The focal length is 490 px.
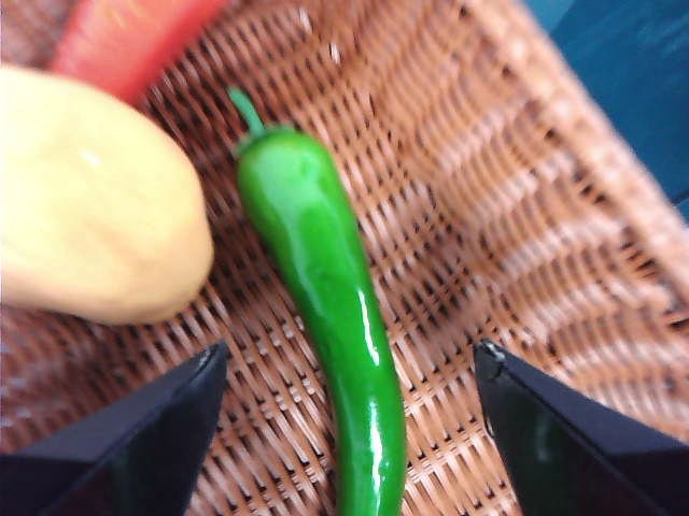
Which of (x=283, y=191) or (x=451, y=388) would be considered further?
(x=451, y=388)

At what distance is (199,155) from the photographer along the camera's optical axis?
0.182m

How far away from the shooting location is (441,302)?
0.181m

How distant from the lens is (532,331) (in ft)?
0.582

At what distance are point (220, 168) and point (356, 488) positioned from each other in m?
0.120

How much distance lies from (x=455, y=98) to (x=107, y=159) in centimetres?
10.4

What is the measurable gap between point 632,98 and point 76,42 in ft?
0.658

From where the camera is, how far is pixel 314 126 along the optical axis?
0.190 meters

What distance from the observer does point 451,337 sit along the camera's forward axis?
0.179 meters

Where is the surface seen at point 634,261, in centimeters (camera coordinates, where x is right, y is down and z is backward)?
(7.8, 0.1, -13.7)

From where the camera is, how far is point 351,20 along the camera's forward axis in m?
0.178

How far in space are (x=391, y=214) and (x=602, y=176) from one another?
74 mm

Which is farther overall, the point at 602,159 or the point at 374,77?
the point at 374,77

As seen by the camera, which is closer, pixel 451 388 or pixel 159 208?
pixel 159 208

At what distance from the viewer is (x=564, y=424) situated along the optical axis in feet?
0.291

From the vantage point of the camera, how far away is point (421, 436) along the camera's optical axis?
6.85 inches

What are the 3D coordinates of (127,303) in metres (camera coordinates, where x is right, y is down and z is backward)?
(-0.061, 0.012, -0.133)
